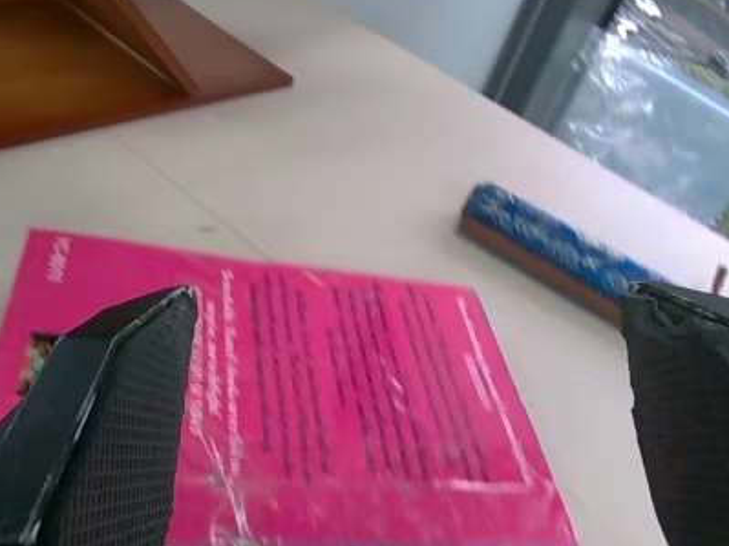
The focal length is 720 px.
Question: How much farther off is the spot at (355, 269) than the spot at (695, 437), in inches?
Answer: 12.1 inches

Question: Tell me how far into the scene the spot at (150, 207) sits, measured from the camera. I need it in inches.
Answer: 14.9 inches

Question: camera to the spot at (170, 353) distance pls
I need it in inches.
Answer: 3.7 inches

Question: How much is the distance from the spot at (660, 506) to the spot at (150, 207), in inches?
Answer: 13.1 inches

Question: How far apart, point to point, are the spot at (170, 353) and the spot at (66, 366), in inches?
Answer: 0.8 inches

